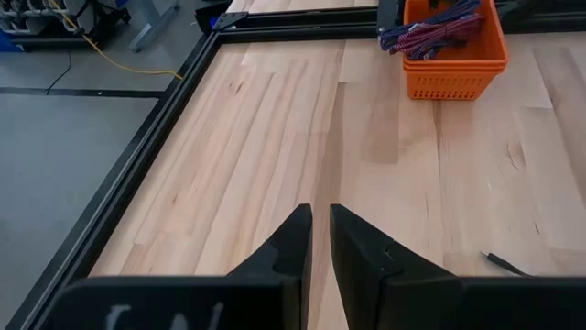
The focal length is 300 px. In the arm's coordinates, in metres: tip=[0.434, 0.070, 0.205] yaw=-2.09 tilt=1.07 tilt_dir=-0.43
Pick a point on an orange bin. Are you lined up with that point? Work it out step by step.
Orange bin: pixel (454, 77)
Spot straight below the gripper: below the image
Offset right in the image ~ 0.165 m
Offset up in the image ~ 0.266 m
Image right, in the arm's axes = (cos(yaw), sin(yaw)) = (cos(-2.09), sin(-2.09)) = (-0.496, -0.868)
Image up, in the arm's axes = (-sin(yaw), cos(yaw)) = (0.868, -0.496)
Move = offset right * image right + offset up * image up = 0.165 * (-0.496, -0.868) + 0.266 * (0.868, -0.496) = (0.149, -0.275) m
Goal = tip + move = (0.434, 0.070) + (0.149, -0.275) = (0.583, -0.205) m
Distance to move = sqrt(0.149**2 + (-0.275)**2) = 0.313 m
Lined up (within 0.02 m)? 0.313 >= 0.02, so no
